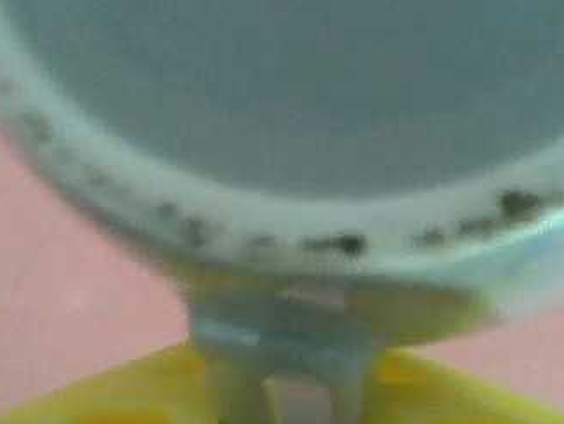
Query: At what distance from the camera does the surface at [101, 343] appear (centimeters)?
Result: 15.0 cm
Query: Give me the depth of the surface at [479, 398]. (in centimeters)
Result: 7.5 cm
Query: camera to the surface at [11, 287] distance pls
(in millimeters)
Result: 154 mm
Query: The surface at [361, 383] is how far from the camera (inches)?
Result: 2.5 in
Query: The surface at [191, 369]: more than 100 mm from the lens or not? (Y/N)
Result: N
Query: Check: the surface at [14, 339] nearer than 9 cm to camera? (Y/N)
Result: N
